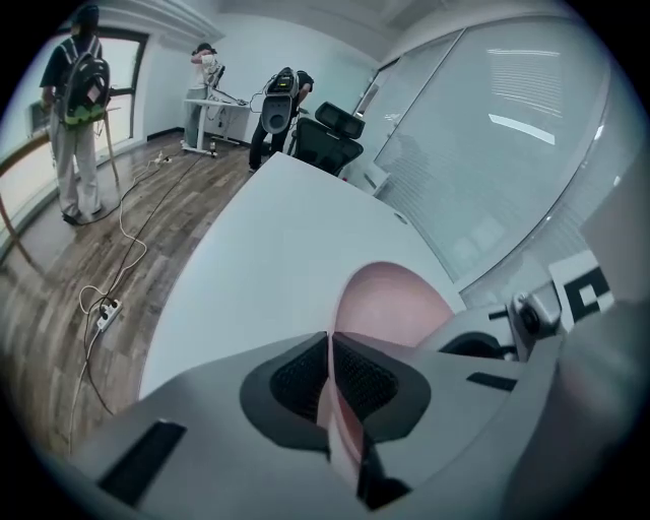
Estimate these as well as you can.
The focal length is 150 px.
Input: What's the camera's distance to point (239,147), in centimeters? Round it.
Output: Approx. 222 cm
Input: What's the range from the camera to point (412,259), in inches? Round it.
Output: Approx. 14 in
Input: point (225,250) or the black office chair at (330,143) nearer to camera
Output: Point (225,250)
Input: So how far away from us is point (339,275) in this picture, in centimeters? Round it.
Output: Approx. 20 cm
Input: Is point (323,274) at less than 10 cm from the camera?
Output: Nope
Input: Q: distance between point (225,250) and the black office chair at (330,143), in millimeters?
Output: Approx. 1160 mm
